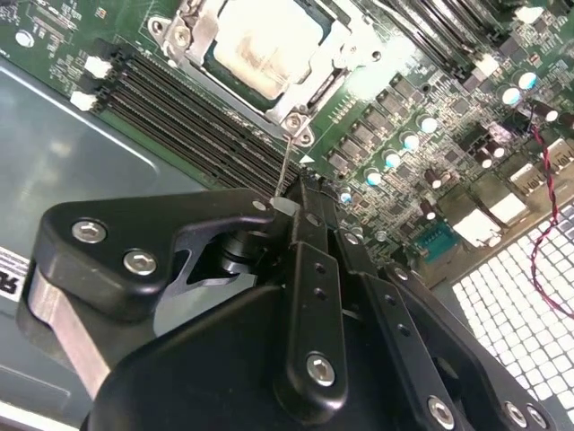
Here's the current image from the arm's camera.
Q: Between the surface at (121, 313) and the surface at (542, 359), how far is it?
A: Approx. 16.9 cm
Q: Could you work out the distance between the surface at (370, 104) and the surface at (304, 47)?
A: Approx. 4.7 cm
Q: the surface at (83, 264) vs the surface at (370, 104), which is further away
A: The surface at (370, 104)
